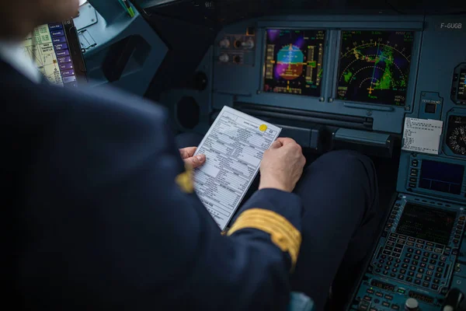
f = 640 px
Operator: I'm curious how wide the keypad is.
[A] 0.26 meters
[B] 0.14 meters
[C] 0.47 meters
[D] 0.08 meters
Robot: B
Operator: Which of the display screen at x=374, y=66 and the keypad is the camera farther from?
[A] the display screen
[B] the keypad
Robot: A
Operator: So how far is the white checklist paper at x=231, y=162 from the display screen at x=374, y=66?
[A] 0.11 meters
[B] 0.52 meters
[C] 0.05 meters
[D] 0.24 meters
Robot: B
